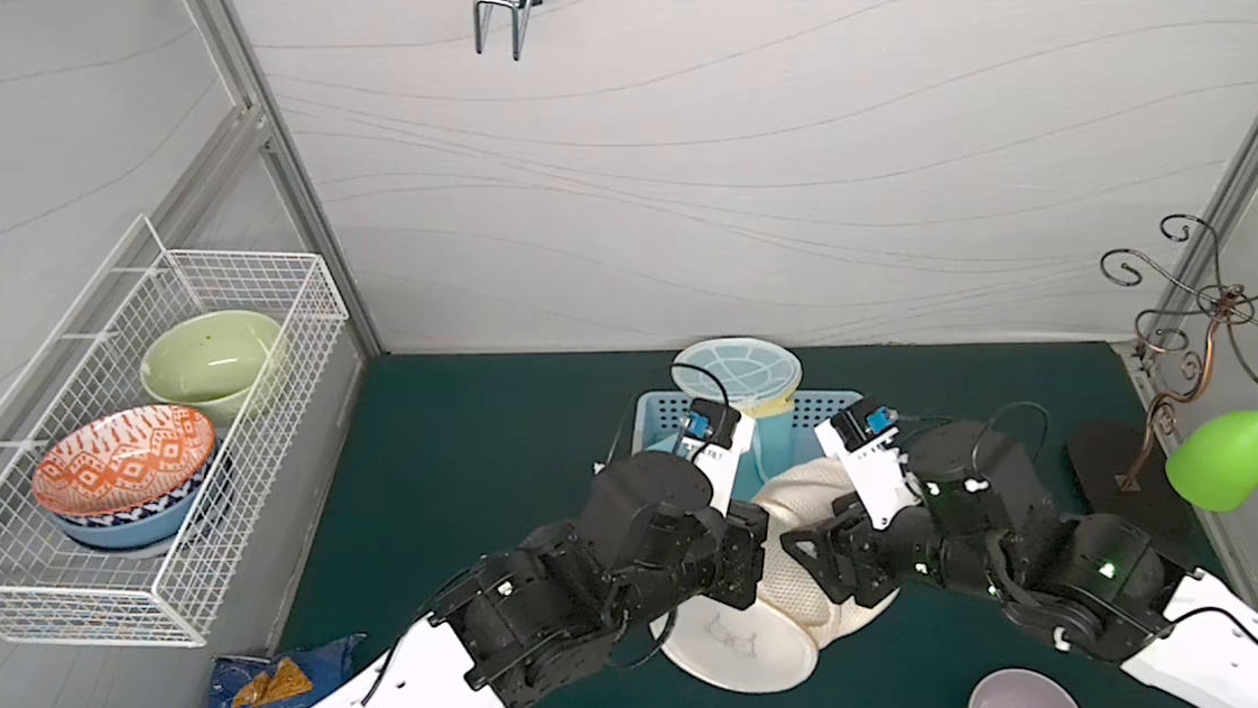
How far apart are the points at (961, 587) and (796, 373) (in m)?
0.560
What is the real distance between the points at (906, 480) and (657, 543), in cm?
16.3
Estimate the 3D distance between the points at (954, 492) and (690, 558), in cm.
17.0
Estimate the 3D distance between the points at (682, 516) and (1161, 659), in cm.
28.2
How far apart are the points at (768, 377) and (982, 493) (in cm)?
61.8
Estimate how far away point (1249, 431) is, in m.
0.796
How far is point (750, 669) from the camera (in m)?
0.752
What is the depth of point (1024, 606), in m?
0.504
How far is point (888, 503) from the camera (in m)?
0.612
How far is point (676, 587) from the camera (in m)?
0.509
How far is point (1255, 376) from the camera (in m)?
0.758
